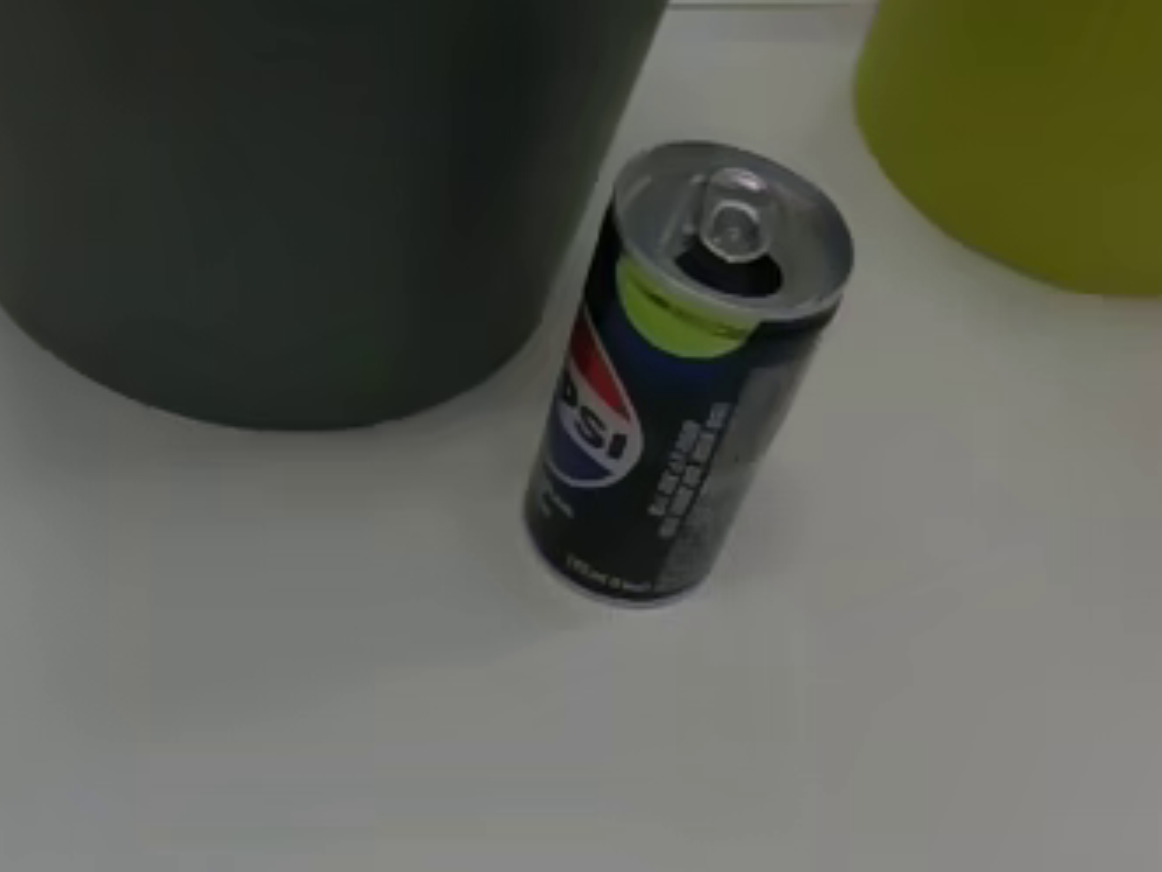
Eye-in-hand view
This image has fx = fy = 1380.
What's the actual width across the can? 49 mm.
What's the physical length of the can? 112 mm.
